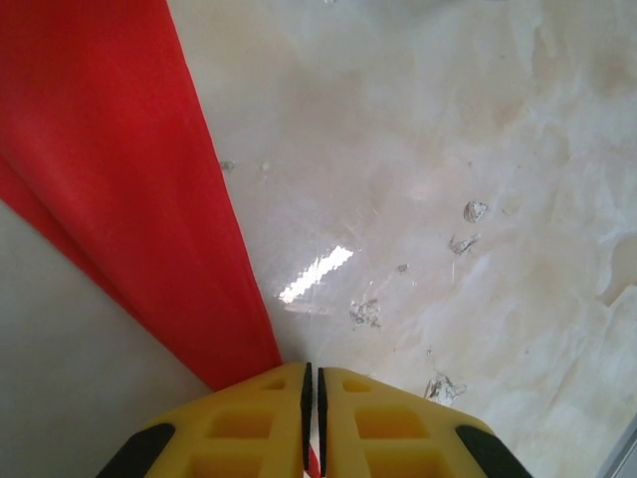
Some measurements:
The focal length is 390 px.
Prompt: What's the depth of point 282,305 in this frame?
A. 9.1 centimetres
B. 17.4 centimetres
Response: A

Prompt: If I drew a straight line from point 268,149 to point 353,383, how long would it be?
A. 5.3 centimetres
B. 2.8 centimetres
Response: A

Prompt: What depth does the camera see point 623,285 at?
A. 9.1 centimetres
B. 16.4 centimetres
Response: B

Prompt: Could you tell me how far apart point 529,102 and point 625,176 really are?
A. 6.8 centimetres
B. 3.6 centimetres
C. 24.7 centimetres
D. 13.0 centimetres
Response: A

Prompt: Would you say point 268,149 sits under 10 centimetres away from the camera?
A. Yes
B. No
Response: A

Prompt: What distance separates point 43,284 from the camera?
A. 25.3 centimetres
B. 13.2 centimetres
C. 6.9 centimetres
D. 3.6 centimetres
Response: C

